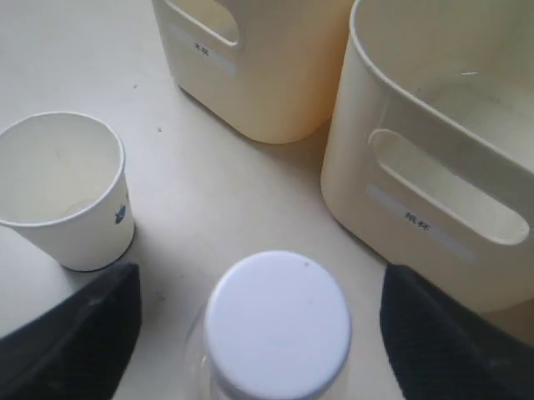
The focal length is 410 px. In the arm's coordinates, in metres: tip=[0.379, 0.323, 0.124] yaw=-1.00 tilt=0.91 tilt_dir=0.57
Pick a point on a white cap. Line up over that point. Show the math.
White cap: pixel (277, 326)
Going straight down, the gripper lands at: (264, 291)
Gap right in the image ≈ 0.003 m
Gap up in the image ≈ -0.012 m
Image right, in the arm's axes = (cos(yaw), sin(yaw)) = (cos(-1.00), sin(-1.00)) = (0.540, -0.841)
Image up, in the arm's axes = (-sin(yaw), cos(yaw)) = (0.841, 0.540)
Move = gap right × image right + gap up × image up = 0.003 × (0.540, -0.841) + (-0.012) × (0.841, 0.540) = (-0.008, -0.009) m
Target = tip + move = (0.379, 0.323) + (-0.008, -0.009) = (0.371, 0.314) m
Distance to move = √((-0.008)² + (-0.009)²) = 0.012 m
Lined up to begin with (within 0.02 m)? 0.012 < 0.02, so yes
